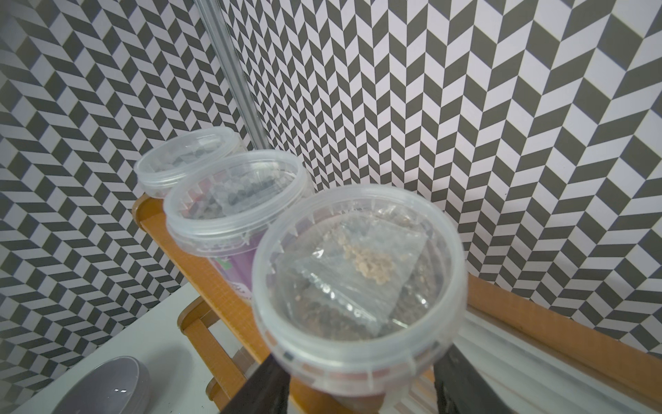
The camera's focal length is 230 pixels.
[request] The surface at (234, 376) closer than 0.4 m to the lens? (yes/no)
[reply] yes
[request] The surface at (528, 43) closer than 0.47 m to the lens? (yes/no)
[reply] yes
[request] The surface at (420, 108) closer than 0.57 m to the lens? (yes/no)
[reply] yes
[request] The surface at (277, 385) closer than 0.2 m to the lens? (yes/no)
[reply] yes
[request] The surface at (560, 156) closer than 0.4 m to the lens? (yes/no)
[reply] yes
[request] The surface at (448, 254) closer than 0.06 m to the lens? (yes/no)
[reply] no
